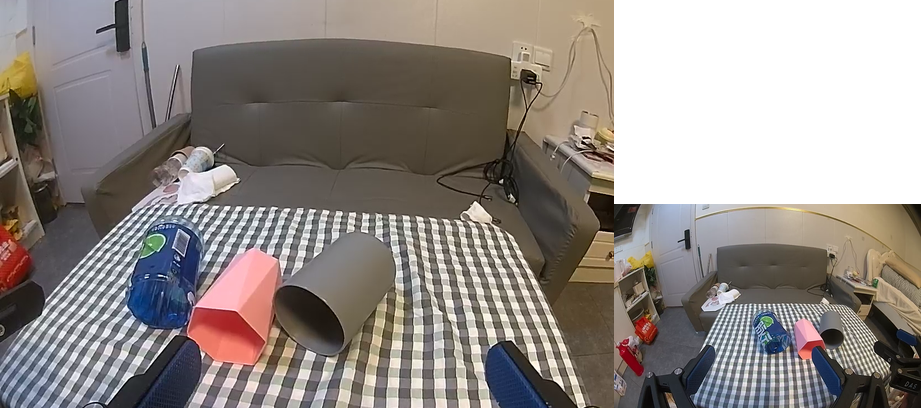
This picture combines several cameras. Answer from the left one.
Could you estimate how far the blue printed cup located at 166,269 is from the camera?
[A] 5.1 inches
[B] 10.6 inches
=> B
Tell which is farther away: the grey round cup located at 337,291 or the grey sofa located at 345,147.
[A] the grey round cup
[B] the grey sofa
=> B
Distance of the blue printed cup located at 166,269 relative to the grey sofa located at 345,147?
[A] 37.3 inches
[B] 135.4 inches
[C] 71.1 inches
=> A
